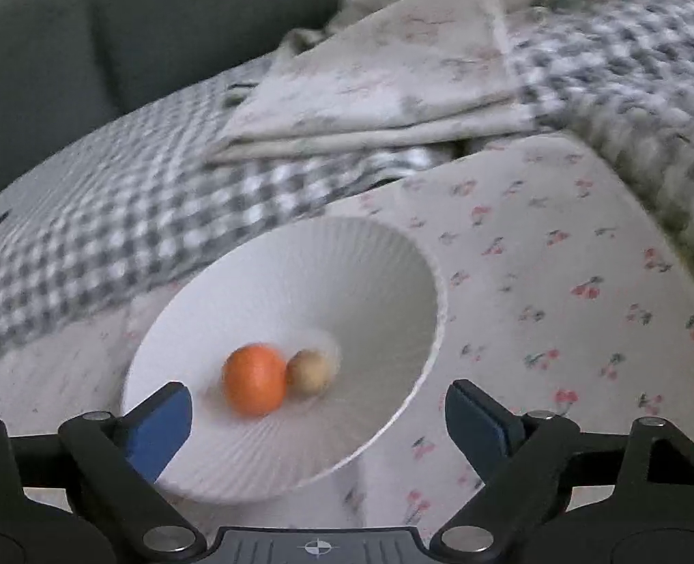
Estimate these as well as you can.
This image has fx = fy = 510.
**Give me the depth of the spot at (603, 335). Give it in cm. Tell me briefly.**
Approximately 24.3 cm.

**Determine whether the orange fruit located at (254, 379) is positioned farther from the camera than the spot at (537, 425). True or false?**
True.

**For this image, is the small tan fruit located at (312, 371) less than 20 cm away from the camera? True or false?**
False.

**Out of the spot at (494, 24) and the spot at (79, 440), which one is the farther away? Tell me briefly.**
Probably the spot at (494, 24).

